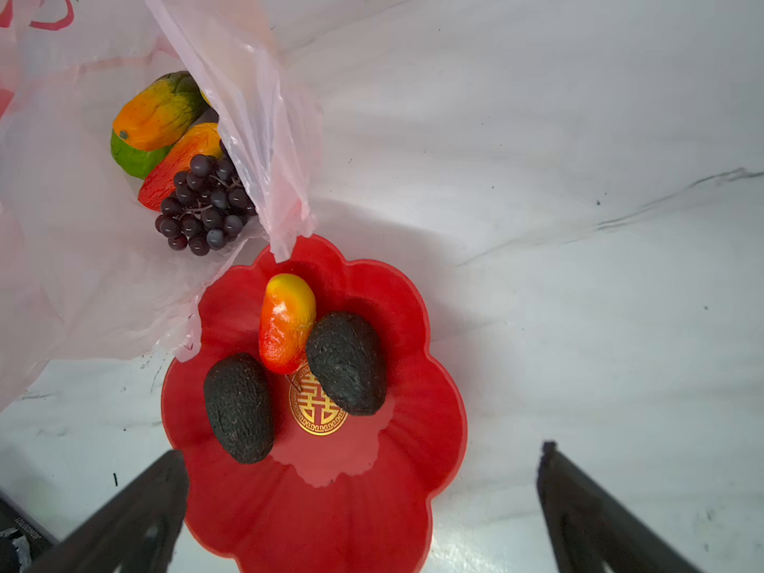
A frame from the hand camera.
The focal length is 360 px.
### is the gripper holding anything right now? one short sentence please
no, the gripper's fingers are open and not holding anything.

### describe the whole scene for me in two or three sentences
a red flower-shaped dish with a gold emblem sits on a white marble-look surface, holding two dark bumpy avocado-like fruits and a red and yellow mango-like one. above it to the left, an open pale pink plastic bag has more colorful fruit inside, including dark grapes. the right side of the surface is mostly empty, and two dark blurry gripper fingers show at the bottom.

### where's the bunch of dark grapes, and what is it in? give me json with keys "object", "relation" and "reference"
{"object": "bunch of dark grapes", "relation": "in", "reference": "plastic bag"}

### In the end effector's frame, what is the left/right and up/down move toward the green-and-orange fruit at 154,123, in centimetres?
Jog 17.8cm to the left and 5.0cm up.

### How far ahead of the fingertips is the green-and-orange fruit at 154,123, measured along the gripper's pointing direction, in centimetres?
It's 27.9cm.

